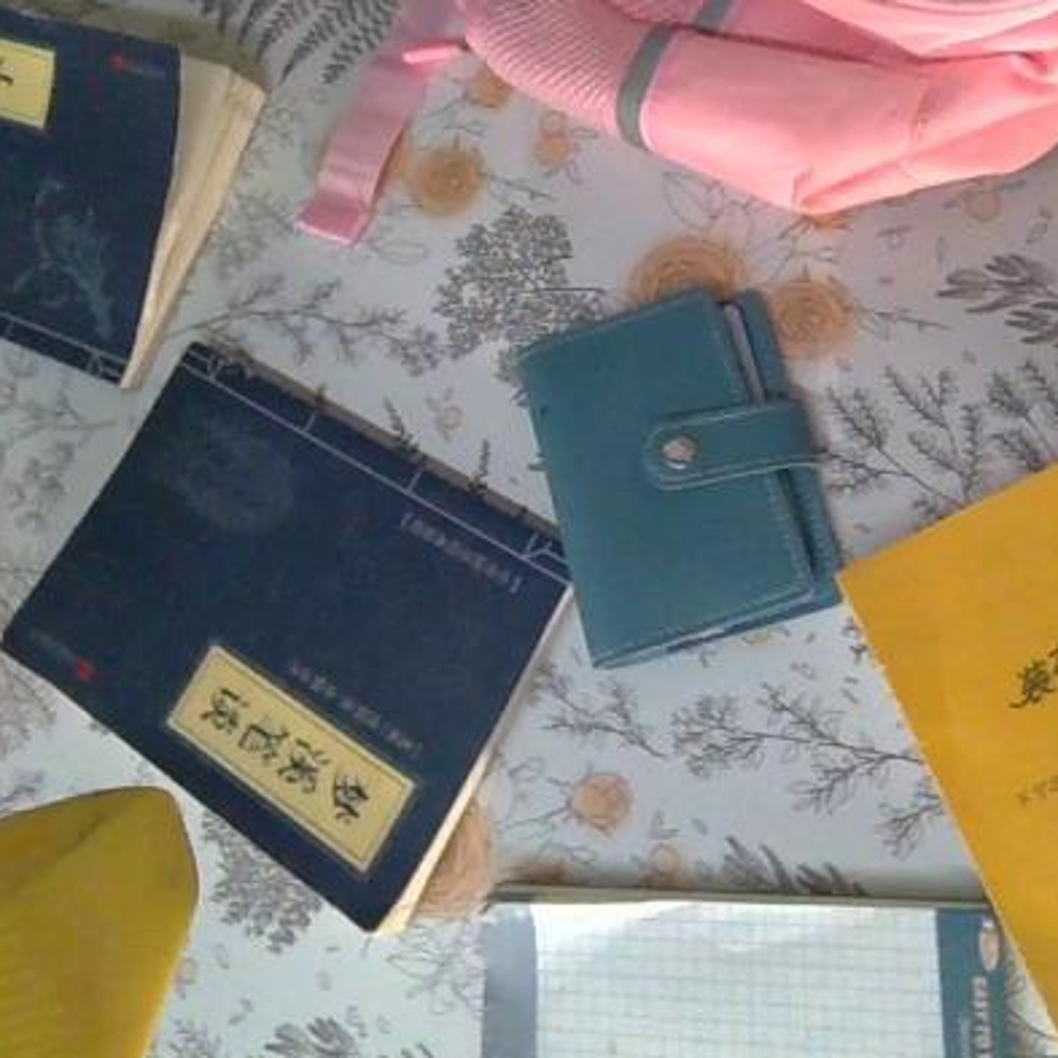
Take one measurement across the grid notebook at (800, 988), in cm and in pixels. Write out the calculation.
Real span ≈ 15.3 cm
Edges: (485, 988), (1018, 988)
Span in the image = 1018 - 485 = 533 px
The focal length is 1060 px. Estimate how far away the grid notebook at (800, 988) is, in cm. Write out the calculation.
Depth = focal length * real span / span in the image = 1060 * 15.3 / 533 = 30.4 cm
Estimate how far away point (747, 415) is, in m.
0.318
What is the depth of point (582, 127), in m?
0.374
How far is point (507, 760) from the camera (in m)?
0.330
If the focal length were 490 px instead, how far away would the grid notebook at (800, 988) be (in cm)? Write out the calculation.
Depth = focal length * real span / span in the image = 490 * 15.3 / 533 = 14.1 cm
